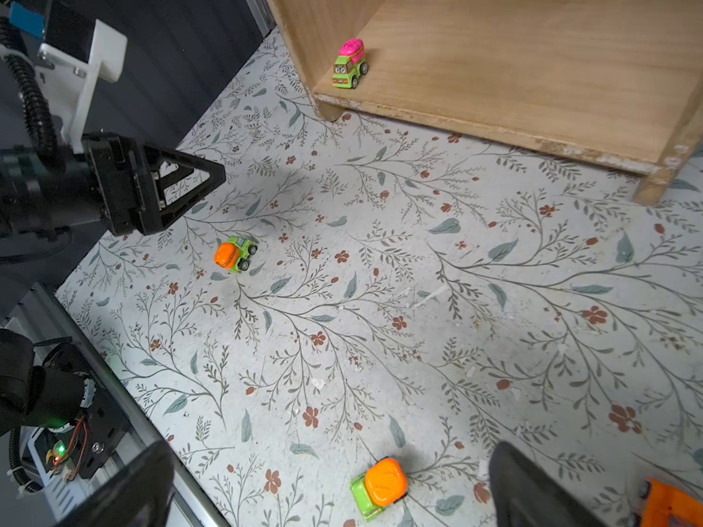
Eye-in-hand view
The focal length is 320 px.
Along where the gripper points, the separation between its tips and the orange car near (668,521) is 4 cm.
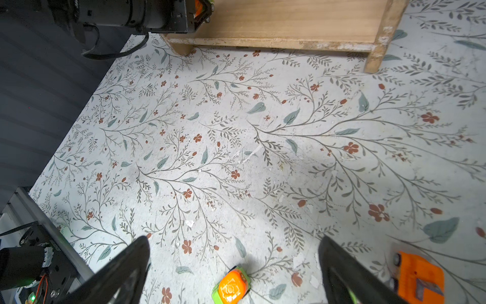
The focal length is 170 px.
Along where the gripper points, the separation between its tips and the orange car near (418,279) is 2 cm.
